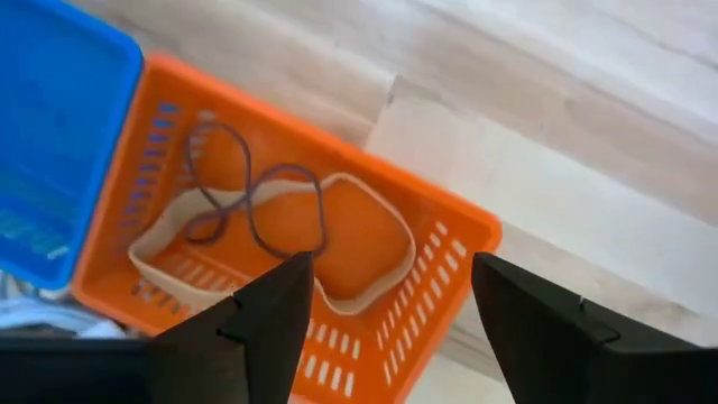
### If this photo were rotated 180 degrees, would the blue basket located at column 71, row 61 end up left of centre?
no

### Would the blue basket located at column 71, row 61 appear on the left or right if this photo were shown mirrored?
right

